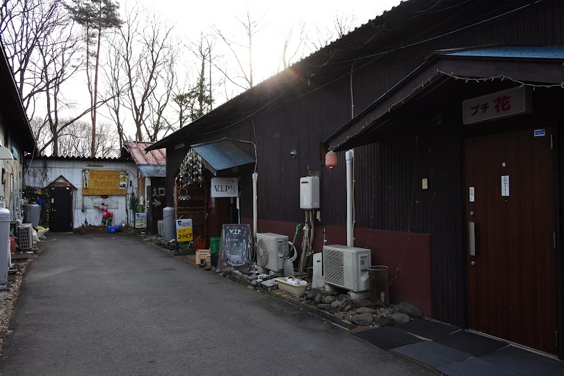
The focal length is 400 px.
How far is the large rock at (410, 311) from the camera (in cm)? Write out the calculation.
Endpoints: (398, 303), (422, 316)
Physical span ~ 39.9 cm
Span in pixels = sqrt((422 - 398)**2 + (316 - 303)**2) = 27 px
Distance = focal length * physical span / span in pixels = 400 * 39.9 / 27 = 591.1 cm
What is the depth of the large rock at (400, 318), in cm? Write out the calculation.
Endpoints: (390, 318), (410, 318)
Physical span ~ 27.9 cm
Span in pixels = 410 - 390 = 20 px
Distance = focal length * physical span / span in pixels = 400 * 27.9 / 20 = 558.0 cm
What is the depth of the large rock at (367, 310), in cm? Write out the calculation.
Endpoints: (355, 310), (376, 310)
Physical span ~ 31.5 cm
Span in pixels = 376 - 355 = 21 px
Distance = focal length * physical span / span in pixels = 400 * 31.5 / 21 = 600.0 cm
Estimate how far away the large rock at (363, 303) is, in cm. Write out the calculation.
Endpoints: (353, 303), (372, 303)
Physical span ~ 30.4 cm
Span in pixels = 372 - 353 = 19 px
Distance = focal length * physical span / span in pixels = 400 * 30.4 / 19 = 640.0 cm
